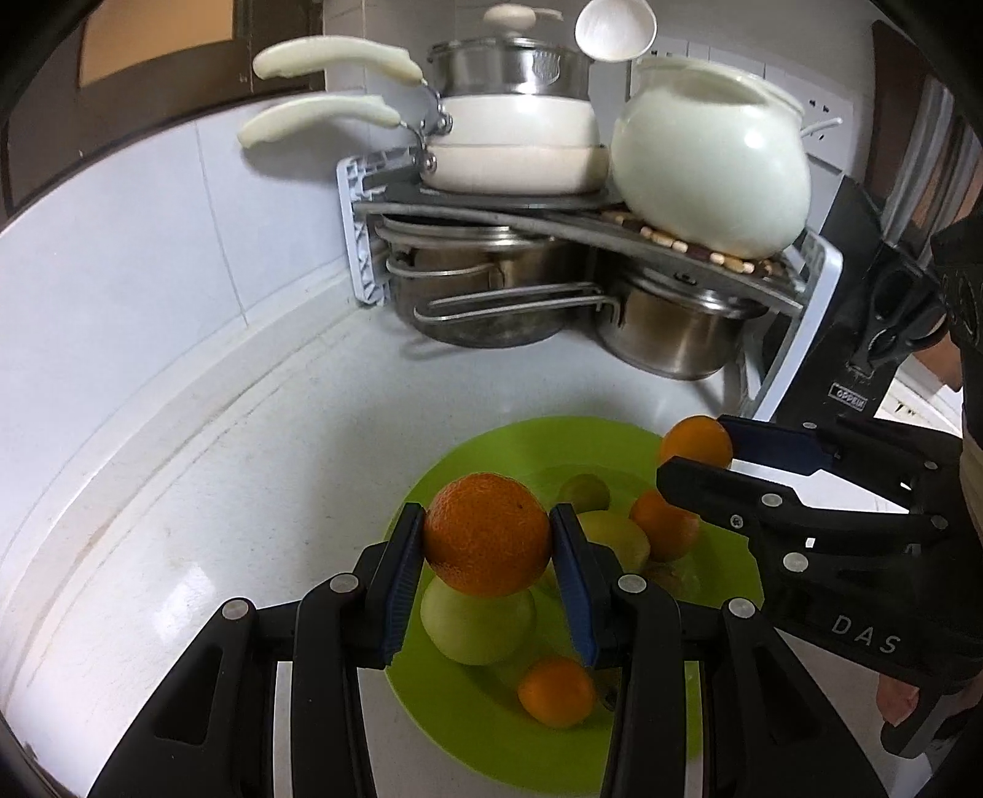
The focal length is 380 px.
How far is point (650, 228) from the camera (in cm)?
21.8
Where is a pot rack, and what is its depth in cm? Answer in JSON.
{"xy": [376, 184], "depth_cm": 29.8}
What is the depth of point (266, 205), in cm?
25.1
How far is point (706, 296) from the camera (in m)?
0.243
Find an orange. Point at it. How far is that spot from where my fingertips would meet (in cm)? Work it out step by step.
Where the fingertips would meet: pixel (486, 514), depth ≈ 13.1 cm
Orange: pixel (486, 530), depth ≈ 9.9 cm
Ahead = object depth − fingertip depth = 9.9 − 13.1 = -3.2 cm
Right of the fingertips ≈ 0.0 cm
Down from the fingertips ≈ -0.4 cm
Straight-line distance = √(ahead² + right² + down²) = √((-3.2)² + 0.0² + (-0.4)²) = 3.2 cm
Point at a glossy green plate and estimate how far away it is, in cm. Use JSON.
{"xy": [469, 710], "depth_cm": 12.8}
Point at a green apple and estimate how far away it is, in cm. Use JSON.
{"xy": [472, 630], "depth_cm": 13.1}
